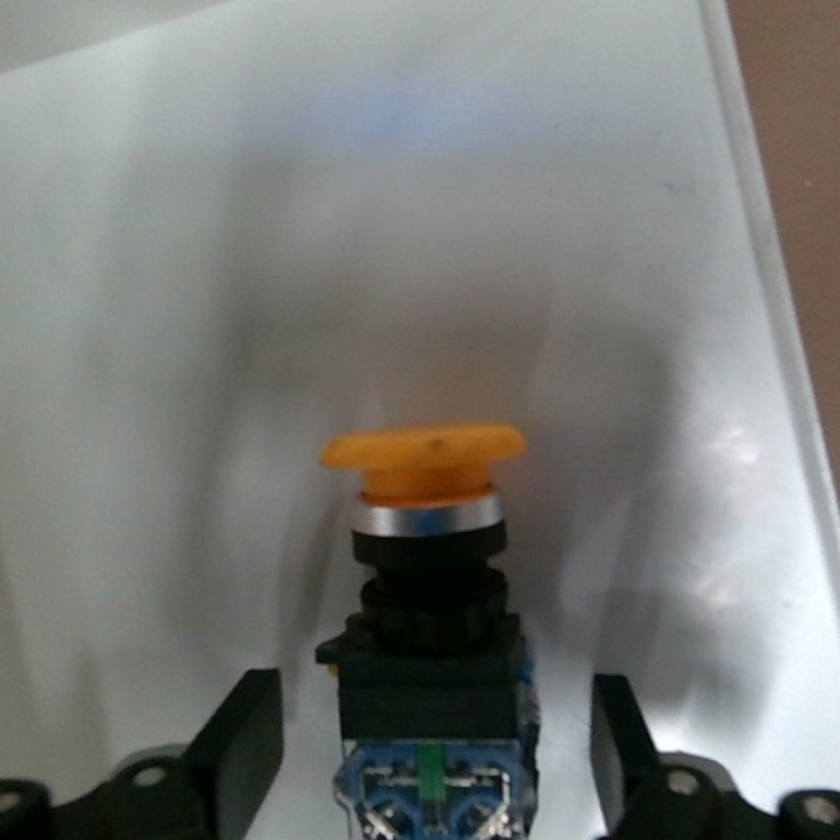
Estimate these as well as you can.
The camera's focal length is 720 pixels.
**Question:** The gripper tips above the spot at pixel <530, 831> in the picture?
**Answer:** Yes.

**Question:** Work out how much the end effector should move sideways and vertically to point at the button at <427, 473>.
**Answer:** 0.000 m to the left and 0.058 m up to line up with the button at <427, 473>.

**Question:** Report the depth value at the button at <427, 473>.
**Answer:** Roughly 0.131 m from the viewpoint.

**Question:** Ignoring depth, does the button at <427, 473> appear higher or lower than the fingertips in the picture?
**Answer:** In the picture, the button at <427, 473> appears higher than the fingertips.

